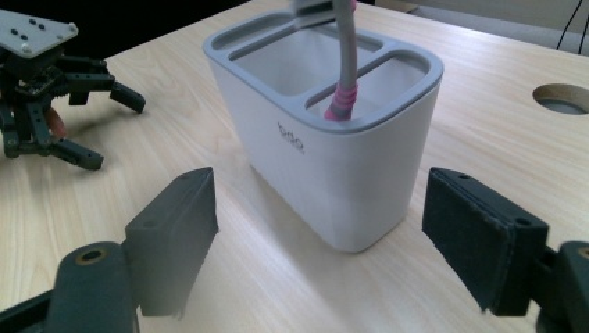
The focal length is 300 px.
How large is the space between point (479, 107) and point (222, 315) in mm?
285

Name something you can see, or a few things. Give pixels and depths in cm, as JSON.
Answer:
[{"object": "holder", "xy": [327, 151], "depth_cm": 13.2}]

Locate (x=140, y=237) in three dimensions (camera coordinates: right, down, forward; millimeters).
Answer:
(-32, 15, 63)

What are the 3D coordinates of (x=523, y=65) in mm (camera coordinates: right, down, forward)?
(248, -109, 322)

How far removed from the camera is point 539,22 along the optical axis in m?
1.195

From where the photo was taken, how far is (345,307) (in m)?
0.179

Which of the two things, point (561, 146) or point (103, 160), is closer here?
point (561, 146)

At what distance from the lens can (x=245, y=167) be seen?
10.86 inches

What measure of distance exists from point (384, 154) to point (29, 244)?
295 millimetres

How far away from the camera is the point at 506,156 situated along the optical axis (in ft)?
0.788

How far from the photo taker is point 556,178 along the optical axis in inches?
8.62

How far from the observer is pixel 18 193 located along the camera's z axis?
11.86 inches

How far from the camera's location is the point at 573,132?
0.247 meters

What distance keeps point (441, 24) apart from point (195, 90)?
35.0cm

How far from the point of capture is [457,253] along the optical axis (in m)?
0.080

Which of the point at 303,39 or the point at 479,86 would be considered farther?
the point at 479,86

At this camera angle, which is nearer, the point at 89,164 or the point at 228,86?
the point at 228,86

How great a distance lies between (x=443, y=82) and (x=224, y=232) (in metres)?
0.273
